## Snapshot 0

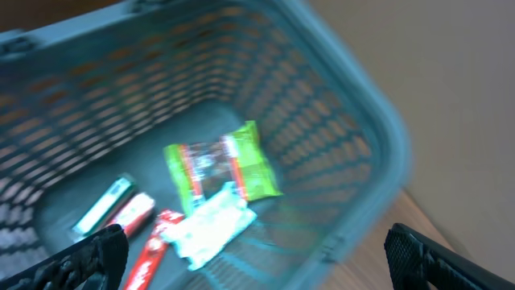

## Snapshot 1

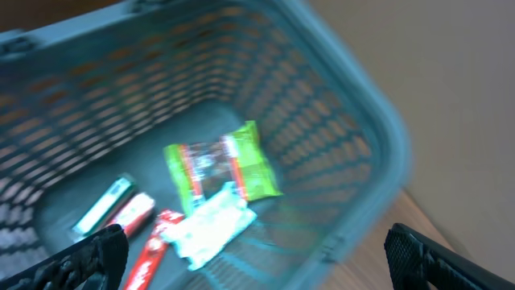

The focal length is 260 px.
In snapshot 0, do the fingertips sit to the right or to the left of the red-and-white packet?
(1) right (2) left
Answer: (1) right
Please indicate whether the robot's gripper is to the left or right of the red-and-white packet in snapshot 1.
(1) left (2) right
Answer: (2) right
